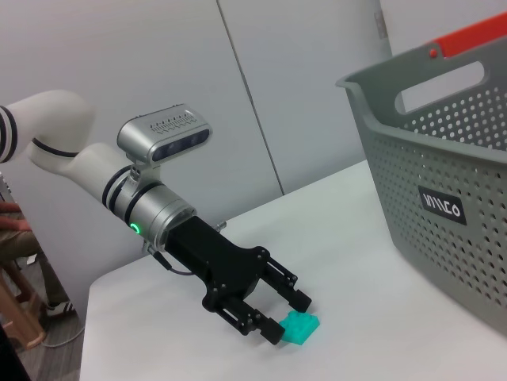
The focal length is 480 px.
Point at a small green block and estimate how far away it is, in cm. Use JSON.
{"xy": [299, 325], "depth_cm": 46.2}
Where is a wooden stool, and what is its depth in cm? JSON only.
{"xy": [21, 327], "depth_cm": 243.2}
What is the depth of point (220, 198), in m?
0.851
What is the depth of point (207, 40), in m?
0.778
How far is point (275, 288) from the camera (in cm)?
48.4
